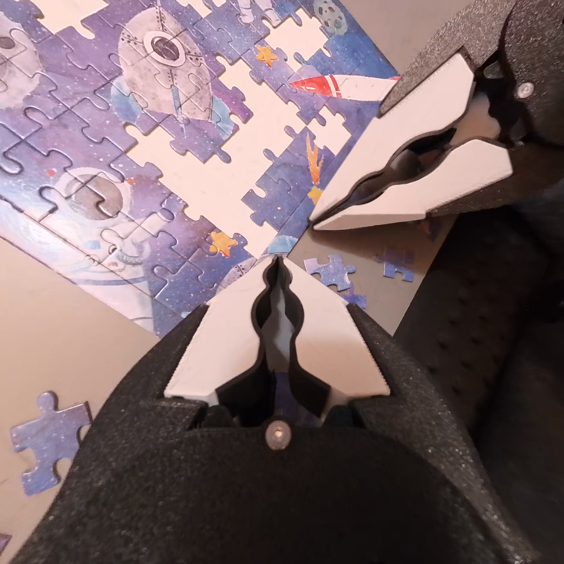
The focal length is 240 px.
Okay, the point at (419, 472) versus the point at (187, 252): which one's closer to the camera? Going with the point at (419, 472).
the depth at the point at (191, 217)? Roughly 14.2 cm.
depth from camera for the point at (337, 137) I'd say 18.9 cm.
